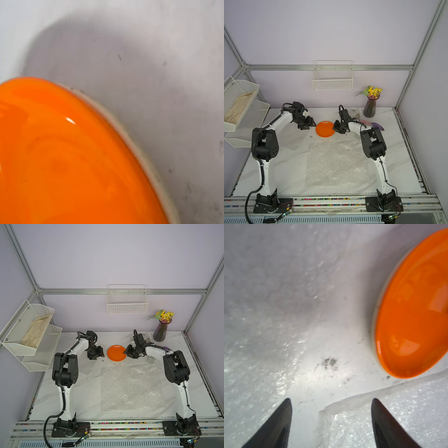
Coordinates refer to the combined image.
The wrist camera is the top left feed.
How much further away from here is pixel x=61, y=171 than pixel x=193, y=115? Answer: 1.6 inches
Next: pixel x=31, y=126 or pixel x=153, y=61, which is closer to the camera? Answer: pixel x=153, y=61
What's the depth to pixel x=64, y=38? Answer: 6.0 inches
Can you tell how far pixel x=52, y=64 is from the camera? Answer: 6.5 inches
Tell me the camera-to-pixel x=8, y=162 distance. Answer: 6.7 inches
